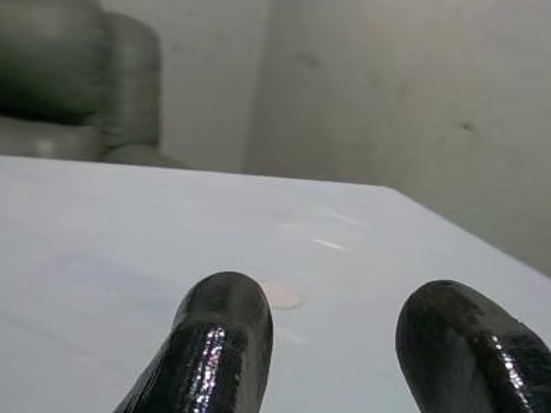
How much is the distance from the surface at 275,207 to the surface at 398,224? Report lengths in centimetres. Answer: 17 centimetres
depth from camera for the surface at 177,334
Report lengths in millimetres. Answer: 75 millimetres
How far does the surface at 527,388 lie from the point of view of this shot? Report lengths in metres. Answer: 0.06 metres
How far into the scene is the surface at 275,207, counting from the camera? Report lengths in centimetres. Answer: 78 centimetres
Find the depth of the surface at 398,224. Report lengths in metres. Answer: 0.77 metres
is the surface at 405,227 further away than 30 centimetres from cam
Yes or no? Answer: yes
